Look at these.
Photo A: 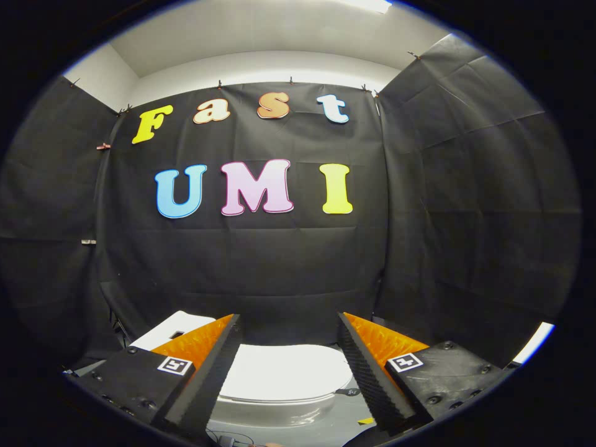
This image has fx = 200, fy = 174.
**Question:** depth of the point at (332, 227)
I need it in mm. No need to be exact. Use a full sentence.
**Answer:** The range from the camera to the point at (332, 227) is 972 millimeters.

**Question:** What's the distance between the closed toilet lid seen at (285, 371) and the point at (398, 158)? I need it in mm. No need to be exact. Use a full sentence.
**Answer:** The straight-line distance between the closed toilet lid seen at (285, 371) and the point at (398, 158) is 1290 millimeters.

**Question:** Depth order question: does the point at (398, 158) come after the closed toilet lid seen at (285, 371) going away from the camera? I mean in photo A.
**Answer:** Yes

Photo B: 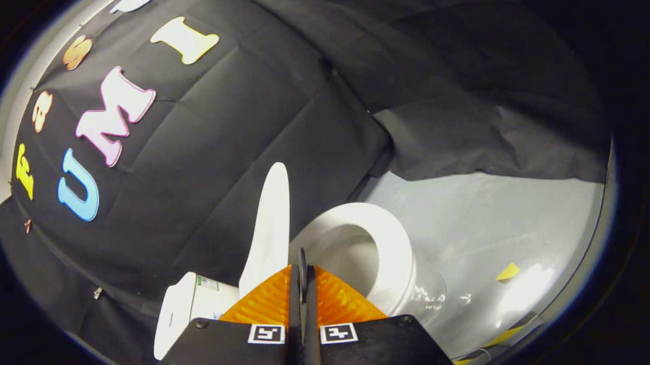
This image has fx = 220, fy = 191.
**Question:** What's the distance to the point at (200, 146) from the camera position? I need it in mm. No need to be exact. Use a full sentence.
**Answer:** The point at (200, 146) is at a depth of 600 millimeters.

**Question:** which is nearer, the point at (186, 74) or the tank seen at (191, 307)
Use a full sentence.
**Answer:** Of the point at (186, 74) and the tank seen at (191, 307), nearest the camera position is the tank seen at (191, 307).

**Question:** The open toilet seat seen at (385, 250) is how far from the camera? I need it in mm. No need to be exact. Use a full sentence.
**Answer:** From where the picture was taken, the open toilet seat seen at (385, 250) is about 285 millimeters away.

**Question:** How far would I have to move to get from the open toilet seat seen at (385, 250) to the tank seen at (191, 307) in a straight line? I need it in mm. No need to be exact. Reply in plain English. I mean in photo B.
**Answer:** Straight-line distance, the open toilet seat seen at (385, 250) to the tank seen at (191, 307): 407 millimeters.

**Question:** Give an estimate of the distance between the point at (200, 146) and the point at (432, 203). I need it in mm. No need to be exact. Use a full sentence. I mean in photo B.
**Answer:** In the real scene, the point at (200, 146) and the point at (432, 203) are separated by 821 millimeters, point to point.

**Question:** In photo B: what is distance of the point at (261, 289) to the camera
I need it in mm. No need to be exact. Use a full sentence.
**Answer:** By my estimate, the point at (261, 289) is 101 millimeters from the camera.

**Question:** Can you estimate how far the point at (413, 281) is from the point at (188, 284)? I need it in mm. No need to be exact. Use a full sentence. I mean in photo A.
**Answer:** The estimated distance from the point at (413, 281) to the point at (188, 284) is 1121 millimeters.

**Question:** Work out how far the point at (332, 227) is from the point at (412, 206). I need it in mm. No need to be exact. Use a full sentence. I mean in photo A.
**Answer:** The segment joining the point at (332, 227) and the point at (412, 206) has a length of 460 millimeters.

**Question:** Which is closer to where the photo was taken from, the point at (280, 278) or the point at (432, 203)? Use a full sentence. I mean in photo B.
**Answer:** Looking at the point at (280, 278) and the point at (432, 203), what sits nearer the lens is the point at (280, 278).

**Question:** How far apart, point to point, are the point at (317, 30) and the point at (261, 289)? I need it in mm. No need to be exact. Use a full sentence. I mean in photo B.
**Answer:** The distance from the point at (317, 30) to the point at (261, 289) is 857 millimeters.

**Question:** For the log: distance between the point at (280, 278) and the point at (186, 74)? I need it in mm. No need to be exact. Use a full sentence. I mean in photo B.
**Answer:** The distance of the point at (280, 278) from the point at (186, 74) is about 757 millimeters.

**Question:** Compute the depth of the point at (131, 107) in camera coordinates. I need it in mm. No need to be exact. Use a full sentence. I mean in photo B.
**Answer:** The point at (131, 107) appears at a camera distance of 469 millimeters.

